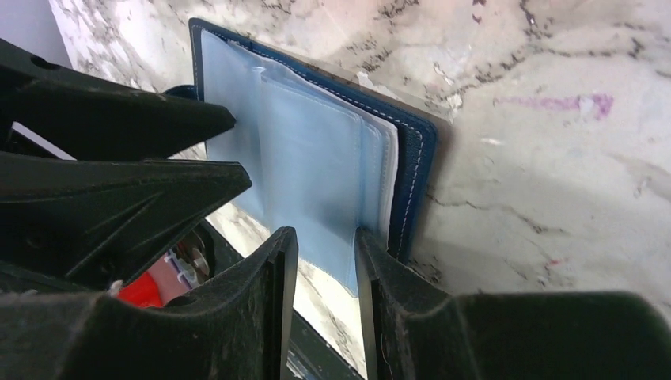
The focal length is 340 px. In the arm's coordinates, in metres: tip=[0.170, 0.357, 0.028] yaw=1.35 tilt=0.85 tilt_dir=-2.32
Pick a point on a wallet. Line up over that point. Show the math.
Wallet: pixel (334, 150)
Going straight down, the gripper lands at: (339, 227)
Error right in the picture ≈ -0.001 m
Error up in the picture ≈ 0.037 m
Picture right, in the arm's axes = (cos(yaw), sin(yaw)) = (cos(1.35), sin(1.35)) = (0.219, 0.976)
Picture up, in the arm's axes = (-sin(yaw), cos(yaw)) = (-0.976, 0.219)
Move = error right × picture right + error up × picture up = -0.001 × (0.219, 0.976) + 0.037 × (-0.976, 0.219) = (-0.036, 0.007) m
New position = tip + move = (0.170, 0.357) + (-0.036, 0.007) = (0.134, 0.364) m
Length of the move = √((-0.036)² + 0.007²) = 0.037 m
Already lined up (within 0.02 m)? 0.037 ≥ 0.02, so no
